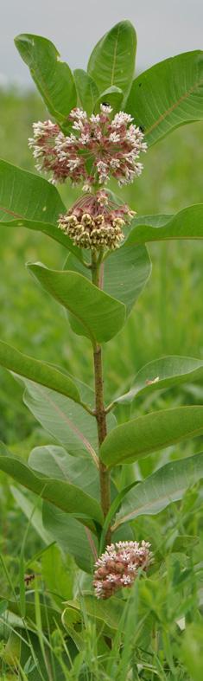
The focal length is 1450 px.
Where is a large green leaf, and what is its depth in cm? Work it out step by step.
Pixel: (83, 303)
Edge pixels: (30, 264), (117, 330)
Apparent span = √((117 − 30)² + (330 − 264)²) = 109 px
True span ≈ 8.0 cm
Depth = focal length × true span ÷ apparent span = 1450 × 8.0 ÷ 109 = 106.4 cm
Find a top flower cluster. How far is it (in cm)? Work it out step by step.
Pixel: (90, 148)
Edge pixels: (33, 149), (146, 147)
Apparent span = √((146 − 33)² + (149 − 147)²) = 113 px
True span ≈ 8.4 cm
Depth = focal length × true span ÷ apparent span = 1450 × 8.4 ÷ 113 = 107.8 cm
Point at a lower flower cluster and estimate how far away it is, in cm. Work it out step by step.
Pixel: (96, 221)
Edge pixels: (59, 226), (132, 216)
Apparent span = √((132 − 59)² + (226 − 216)²) = 74 px
True span ≈ 5.4 cm
Depth = focal length × true span ÷ apparent span = 1450 × 5.4 ÷ 74 = 105.8 cm
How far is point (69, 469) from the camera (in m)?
1.24
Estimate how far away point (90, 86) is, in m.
1.10
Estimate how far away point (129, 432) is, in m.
1.08
